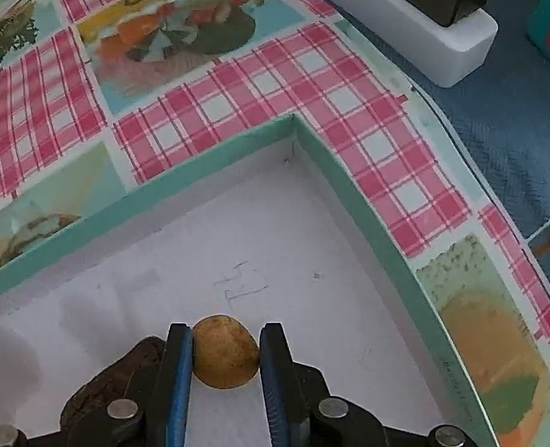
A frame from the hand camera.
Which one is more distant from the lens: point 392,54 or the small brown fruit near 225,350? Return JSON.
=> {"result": "point 392,54"}
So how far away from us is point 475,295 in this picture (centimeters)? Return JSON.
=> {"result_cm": 14.5}
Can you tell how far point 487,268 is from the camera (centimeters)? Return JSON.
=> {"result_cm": 14.8}
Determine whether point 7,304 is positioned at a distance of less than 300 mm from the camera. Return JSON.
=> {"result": true}
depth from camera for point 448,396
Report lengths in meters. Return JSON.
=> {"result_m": 0.119}
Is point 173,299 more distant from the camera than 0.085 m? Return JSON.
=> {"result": true}
